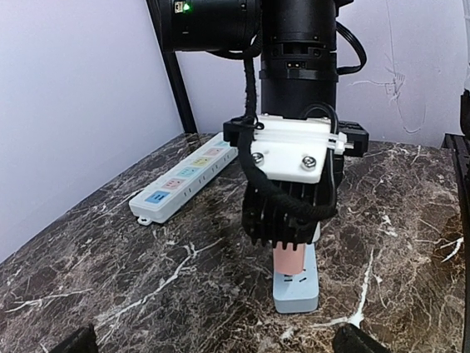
If the arm on the image's right takes whichever of the two is further right, which does it take, the plug or the white power strip?
(A) the plug (B) the white power strip
-> (A) the plug
Under the rule 'ignore the plug unless it is the nearer of it and the white power strip to the lens', is the plug ignored?
(A) no (B) yes
-> (A) no
If you cropped rows off the top of the photo one at a time, which of the plug or the white power strip would disappear first?
(A) the white power strip (B) the plug
-> (A) the white power strip
If the image is turned a quarter turn clockwise, does the white power strip end up lower or higher than the plug?
(A) higher (B) lower
-> (A) higher
In a depth map where nearer surfaces are rendered brighter, which of the white power strip or the plug would appear brighter?
(A) the plug (B) the white power strip
-> (A) the plug
